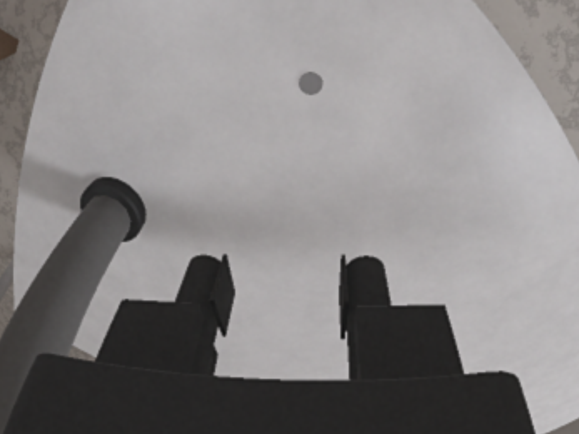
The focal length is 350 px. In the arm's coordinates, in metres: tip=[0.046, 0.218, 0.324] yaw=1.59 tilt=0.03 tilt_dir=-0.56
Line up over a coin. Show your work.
Coin: pixel (311, 84)
Going straight down, the gripper lands at: (313, 70)
Offset right in the image ≈ -0.002 m
Offset up in the image ≈ -0.013 m
Image right, in the arm's axes = (cos(yaw), sin(yaw)) = (cos(1.59), sin(1.59)) = (-0.019, 1.000)
Image up, in the arm's axes = (-sin(yaw), cos(yaw)) = (-1.000, -0.019)
Move = offset right × image right + offset up × image up = -0.002 × (-0.019, 1.000) + (-0.013) × (-1.000, -0.019) = (0.013, -0.002) m
Target = tip + move = (0.046, 0.218) + (0.013, -0.002) = (0.059, 0.216) m
Distance to move = √(0.013² + (-0.002)²) = 0.013 m
Lined up already (within 0.02 m)? 0.013 < 0.02, so yes
